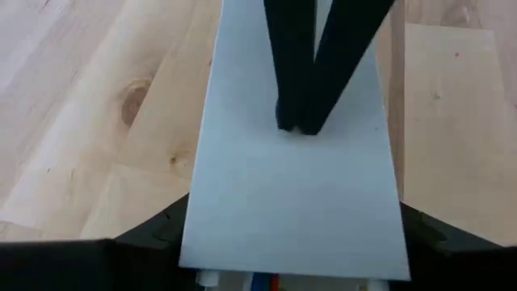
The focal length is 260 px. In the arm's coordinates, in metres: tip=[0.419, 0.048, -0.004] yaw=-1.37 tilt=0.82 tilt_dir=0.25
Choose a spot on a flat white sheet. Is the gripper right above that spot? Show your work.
Flat white sheet: pixel (295, 194)
Where the gripper would land: (284, 194)
Gap right in the picture ≈ 0.001 m
Gap up in the picture ≈ -0.012 m
Picture right, in the arm's axes = (cos(yaw), sin(yaw)) = (cos(-1.37), sin(-1.37)) = (0.199, -0.980)
Picture up, in the arm's axes = (-sin(yaw), cos(yaw)) = (0.980, 0.199)
Move = gap right × picture right + gap up × picture up = 0.001 × (0.199, -0.980) + (-0.012) × (0.980, 0.199) = (-0.012, -0.003) m
Goal = tip + move = (0.419, 0.048) + (-0.012, -0.003) = (0.407, 0.045) m
Distance to move = √((-0.012)² + (-0.003)²) = 0.012 m
Lined up (within 0.02 m)? 0.012 < 0.02, so yes
